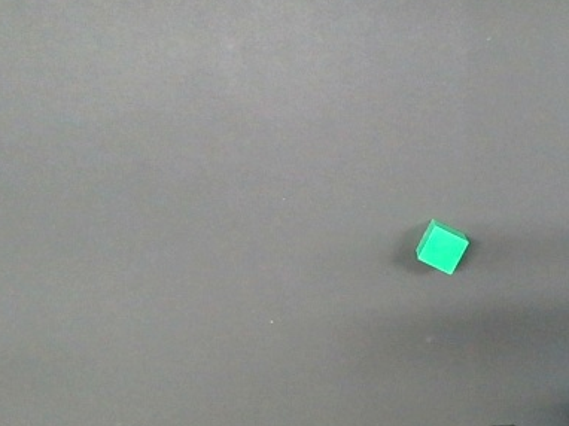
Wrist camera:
the point at x=477, y=24 camera distance (centimetres) = 50.8
the point at x=207, y=32 camera distance (centimetres) = 54.6
the point at x=522, y=344 camera distance (centimetres) = 55.1
the point at x=532, y=382 camera distance (centimetres) = 55.5
the point at x=188, y=112 camera distance (centimetres) = 56.2
the point at x=526, y=407 camera distance (centimetres) = 56.0
measured depth of the point at x=391, y=276 (centimetres) = 56.1
